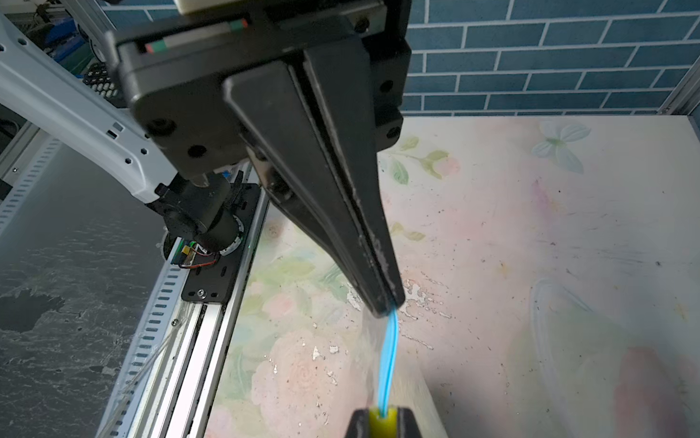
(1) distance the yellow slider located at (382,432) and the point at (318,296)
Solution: 38.6 cm
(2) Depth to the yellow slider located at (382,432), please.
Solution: 8.1 cm
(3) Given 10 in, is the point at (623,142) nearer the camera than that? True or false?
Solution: false
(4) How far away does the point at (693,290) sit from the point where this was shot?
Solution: 37.7 cm
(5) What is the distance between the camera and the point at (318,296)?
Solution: 46.0 cm
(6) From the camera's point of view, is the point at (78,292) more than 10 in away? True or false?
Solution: true
